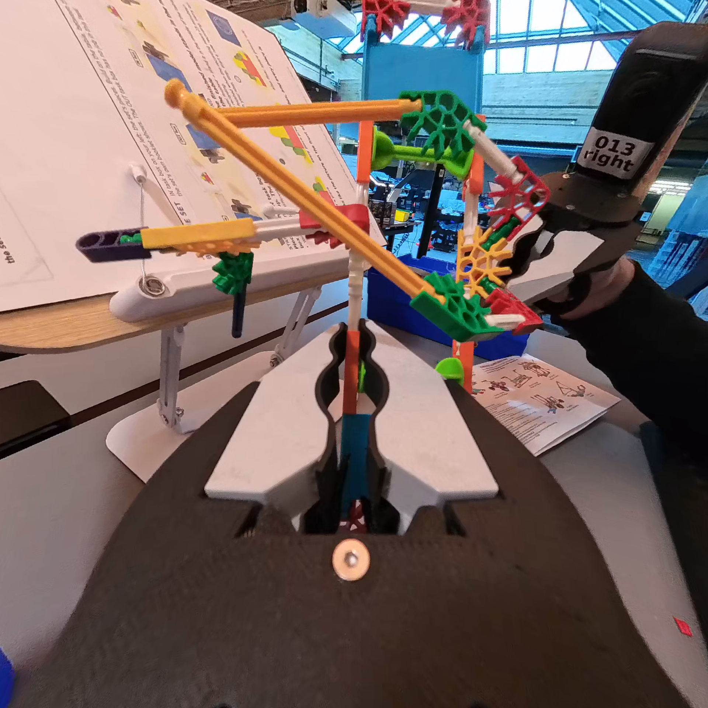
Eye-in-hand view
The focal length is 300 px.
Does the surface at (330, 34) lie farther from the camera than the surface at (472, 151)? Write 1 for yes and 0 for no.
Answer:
1
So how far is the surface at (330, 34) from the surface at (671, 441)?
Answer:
It's about 537.2 cm.
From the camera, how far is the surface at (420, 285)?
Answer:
Estimated at 8.7 cm.
